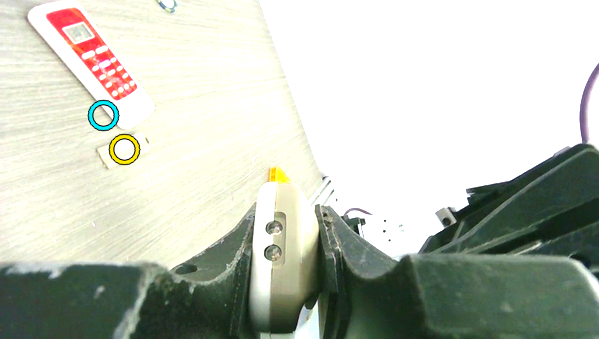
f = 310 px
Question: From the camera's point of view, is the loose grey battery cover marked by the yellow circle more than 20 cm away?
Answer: Yes.

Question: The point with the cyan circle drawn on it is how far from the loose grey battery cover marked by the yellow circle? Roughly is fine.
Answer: 4 cm.

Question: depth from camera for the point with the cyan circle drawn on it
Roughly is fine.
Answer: 33 cm.

